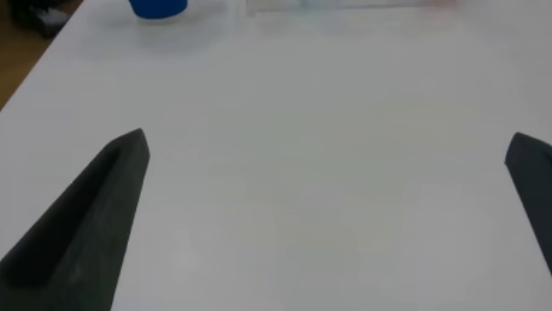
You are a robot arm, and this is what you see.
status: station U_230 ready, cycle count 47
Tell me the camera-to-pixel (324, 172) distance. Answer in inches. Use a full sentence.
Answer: The range from the camera to pixel (324, 172) is 12.5 inches.
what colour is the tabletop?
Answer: White
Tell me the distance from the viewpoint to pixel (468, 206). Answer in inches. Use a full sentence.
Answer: From where the picture was taken, pixel (468, 206) is about 11.3 inches away.
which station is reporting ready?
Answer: U_230
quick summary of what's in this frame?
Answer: A mostly bare white surface seen between two dark gripper fingers, with a blue object and a blurry clear or whitish item cut off at the top edge.
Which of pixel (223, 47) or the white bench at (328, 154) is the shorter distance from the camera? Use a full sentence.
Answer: Comparing pixel (223, 47) and the white bench at (328, 154), the smaller distance from the camera belongs to the white bench at (328, 154).
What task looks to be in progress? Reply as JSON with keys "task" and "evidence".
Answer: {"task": "unclear", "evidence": "gripper fingers are apart with nothing between them, over a mostly empty surface"}
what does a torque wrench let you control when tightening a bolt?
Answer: The torque applied
